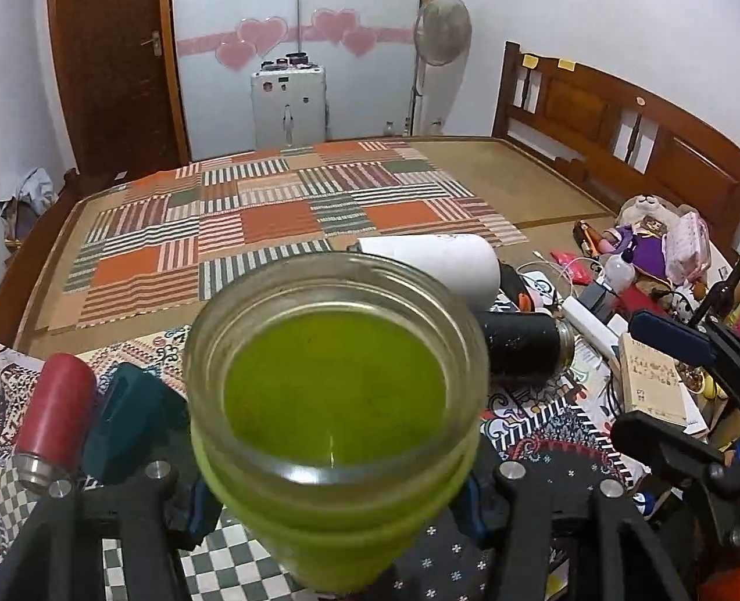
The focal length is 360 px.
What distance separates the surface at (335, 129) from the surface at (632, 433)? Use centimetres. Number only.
226.8
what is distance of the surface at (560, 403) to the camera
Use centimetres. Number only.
28.8
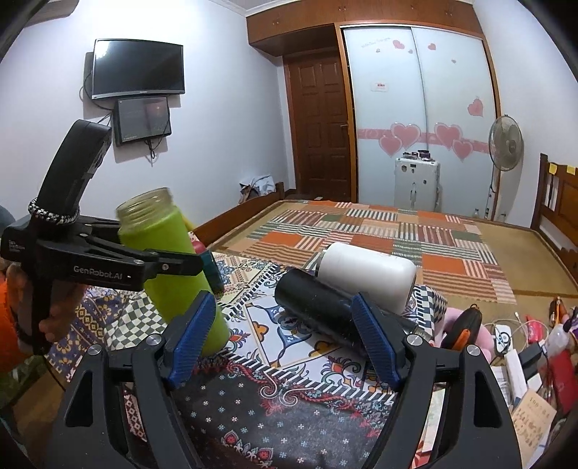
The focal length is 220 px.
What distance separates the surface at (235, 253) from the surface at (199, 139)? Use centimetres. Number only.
117.6
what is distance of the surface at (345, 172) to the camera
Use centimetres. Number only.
266.2
